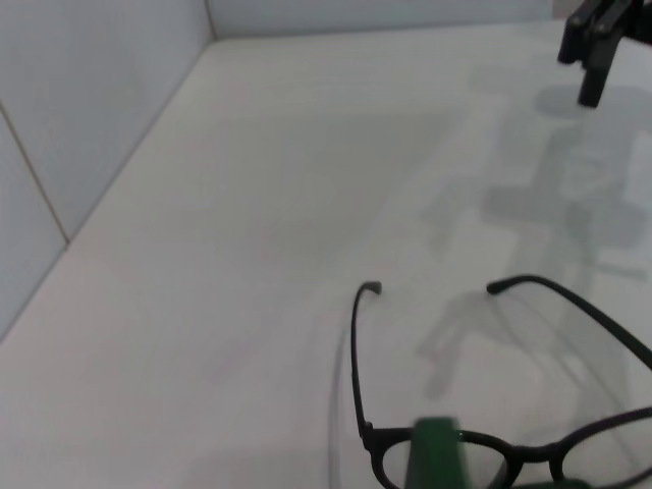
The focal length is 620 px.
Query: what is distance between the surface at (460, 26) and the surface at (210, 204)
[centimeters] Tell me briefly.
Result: roughly 38.1 cm
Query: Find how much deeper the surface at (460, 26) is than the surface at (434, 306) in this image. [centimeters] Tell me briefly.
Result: Roughly 31.4 cm farther from the camera.
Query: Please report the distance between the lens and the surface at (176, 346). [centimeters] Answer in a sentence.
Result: That's 38.0 cm.
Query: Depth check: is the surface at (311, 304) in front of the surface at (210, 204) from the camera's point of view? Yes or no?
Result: Yes.
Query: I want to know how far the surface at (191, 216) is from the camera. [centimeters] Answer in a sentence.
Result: It's roughly 48.2 cm from the lens.
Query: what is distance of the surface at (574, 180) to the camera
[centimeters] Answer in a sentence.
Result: It's about 46.0 cm away.
